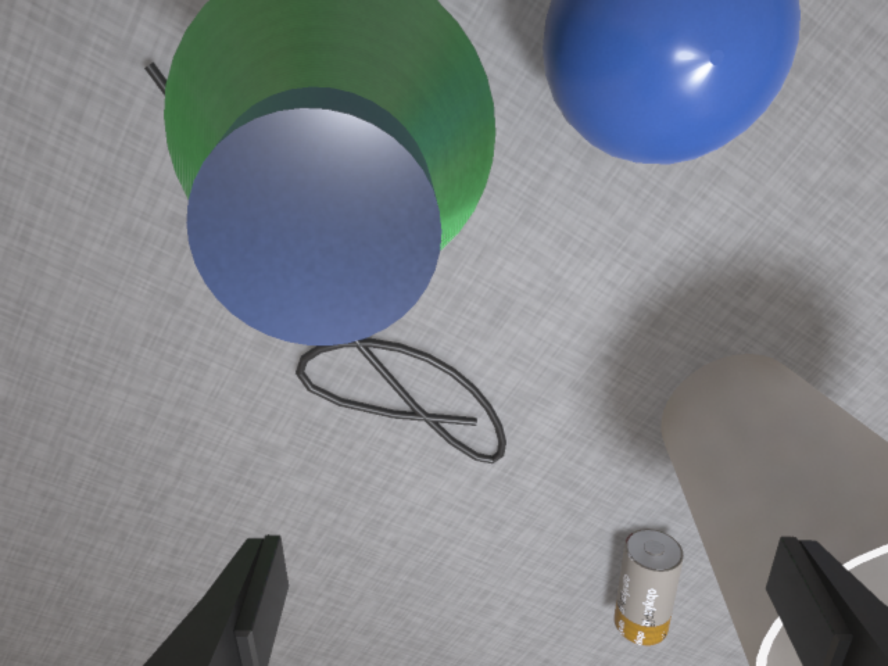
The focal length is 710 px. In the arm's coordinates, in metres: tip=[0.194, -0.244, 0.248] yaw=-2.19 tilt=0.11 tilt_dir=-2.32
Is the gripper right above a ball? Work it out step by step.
Ball: pixel (666, 71)
Spot straight below the gripper: (435, 200)
Error right in the image ≈ 0.050 m
Error up in the image ≈ 0.052 m
Image right, in the arm's axes = (cos(yaw), sin(yaw)) = (cos(-2.19), sin(-2.19)) = (-0.580, -0.814)
Image up, in the arm's axes = (-sin(yaw), cos(yaw)) = (0.814, -0.580)
Move = error right × image right + error up × image up = 0.050 × (-0.580, -0.814) + 0.052 × (0.814, -0.580) = (0.013, -0.071) m
Target = tip + move = (0.194, -0.244) + (0.013, -0.071) = (0.207, -0.315) m
Distance to move = √(0.013² + (-0.071)²) = 0.072 m
Lined up (within 0.02 m)? 0.072 ≥ 0.02, so no
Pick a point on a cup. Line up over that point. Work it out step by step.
Cup: pixel (774, 484)
Spot straight below the gripper: (435, 200)
Error right in the image ≈ 0.100 m
Error up in the image ≈ -0.071 m
Image right, in the arm's axes = (cos(yaw), sin(yaw)) = (cos(-2.19), sin(-2.19)) = (-0.580, -0.814)
Image up, in the arm's axes = (-sin(yaw), cos(yaw)) = (0.814, -0.580)
Move = error right × image right + error up × image up = 0.100 × (-0.580, -0.814) + (-0.071) × (0.814, -0.580) = (-0.116, -0.040) m
Target = tip + move = (0.194, -0.244) + (-0.116, -0.040) = (0.078, -0.284) m
Distance to move = √((-0.116)² + (-0.040)²) = 0.123 m
Lined up already (within 0.02 m)? 0.123 ≥ 0.02, so no
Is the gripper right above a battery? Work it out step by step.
Battery: pixel (647, 586)
Spot straight below the gripper: (435, 200)
Error right in the image ≈ 0.090 m
Error up in the image ≈ -0.174 m
Image right, in the arm's axes = (cos(yaw), sin(yaw)) = (cos(-2.19), sin(-2.19)) = (-0.580, -0.814)
Image up, in the arm's axes = (-sin(yaw), cos(yaw)) = (0.814, -0.580)
Move = error right × image right + error up × image up = 0.090 × (-0.580, -0.814) + (-0.174) × (0.814, -0.580) = (-0.194, 0.028) m
Target = tip + move = (0.194, -0.244) + (-0.194, 0.028) = (0.000, -0.216) m
Distance to move = √((-0.194)² + 0.028²) = 0.196 m
Lined up (within 0.02 m)? 0.196 ≥ 0.02, so no
